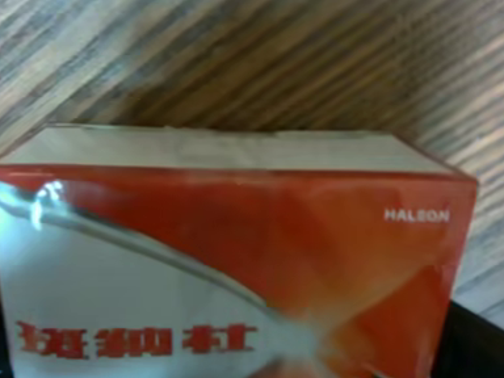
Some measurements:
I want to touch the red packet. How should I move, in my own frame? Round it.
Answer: right: 0 cm, up: 3 cm, back: 2 cm
